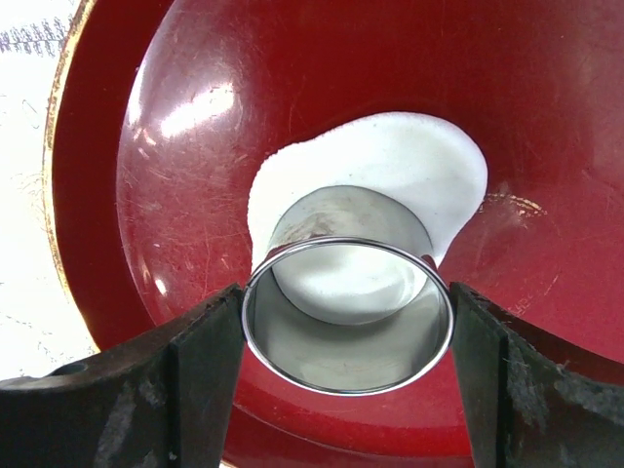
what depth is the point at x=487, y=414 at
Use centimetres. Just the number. 10
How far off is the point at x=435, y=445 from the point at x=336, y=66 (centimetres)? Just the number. 21
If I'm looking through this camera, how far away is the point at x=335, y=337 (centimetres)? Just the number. 16
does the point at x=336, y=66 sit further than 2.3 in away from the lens yep
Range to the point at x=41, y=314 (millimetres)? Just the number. 197
